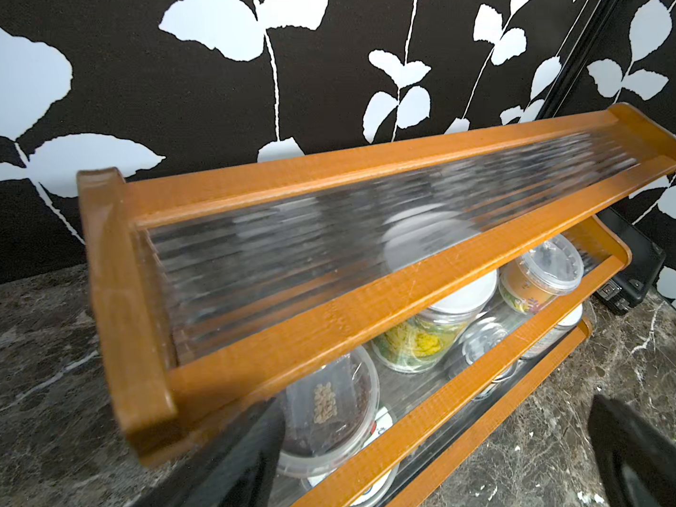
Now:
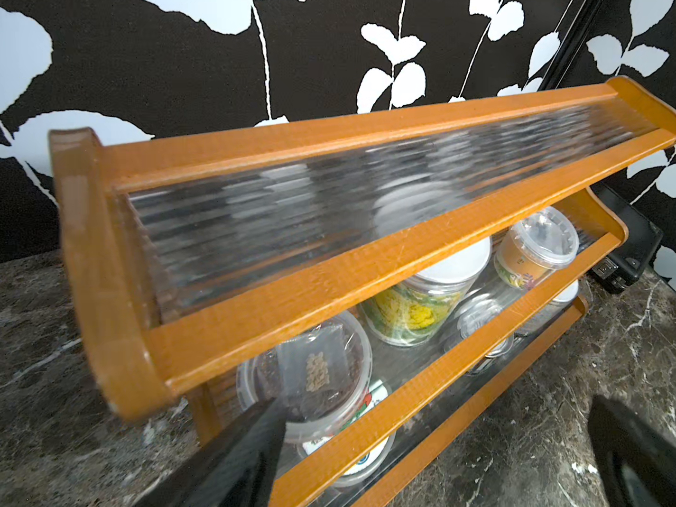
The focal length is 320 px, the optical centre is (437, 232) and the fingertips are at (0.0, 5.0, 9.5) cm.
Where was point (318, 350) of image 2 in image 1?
[325, 380]
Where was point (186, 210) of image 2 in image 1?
[202, 245]
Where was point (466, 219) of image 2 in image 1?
[474, 252]
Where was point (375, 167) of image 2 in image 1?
[385, 198]
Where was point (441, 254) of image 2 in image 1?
[451, 288]
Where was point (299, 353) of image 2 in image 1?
[306, 383]
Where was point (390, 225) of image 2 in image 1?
[400, 258]
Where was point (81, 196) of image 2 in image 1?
[106, 234]
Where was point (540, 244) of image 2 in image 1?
[544, 270]
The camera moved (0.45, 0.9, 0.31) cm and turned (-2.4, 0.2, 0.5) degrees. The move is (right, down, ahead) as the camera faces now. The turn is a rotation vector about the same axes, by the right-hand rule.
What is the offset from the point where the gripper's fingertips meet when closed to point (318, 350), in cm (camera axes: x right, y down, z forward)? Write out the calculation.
Same point in image 1: (325, 380)
Lens distortion: small, but non-square pixels can throw off triangulation
Depth by eye ≈ 18.6 cm
Right of the camera ≈ -6.9 cm
Down from the camera ≈ 6.4 cm
From the fingertips = (right, down, depth) − fingertips = (-6.9, 6.4, 18.6) − (0.0, 5.0, 9.5) = (-6.9, 1.4, 9.1) cm
Would closing now pinch that exact spot? no
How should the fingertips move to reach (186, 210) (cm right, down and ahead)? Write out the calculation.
Same point in image 1: (202, 245)
Lens distortion: small, but non-square pixels can throw off triangulation
Depth by eye ≈ 13.3 cm
Right of the camera = (x − centre x) × depth ÷ focal length = (186 − 437) × 13.3 ÷ 320 = -10.4 cm
Down from the camera = (y − centre y) × depth ÷ focal length = (210 − 232) × 13.3 ÷ 320 = -0.9 cm
From the fingertips = (right, down, depth) − fingertips = (-10.4, -0.9, 13.3) − (0.0, 5.0, 9.5) = (-10.4, -5.9, 3.8) cm
Would closing now pinch that exact spot? no
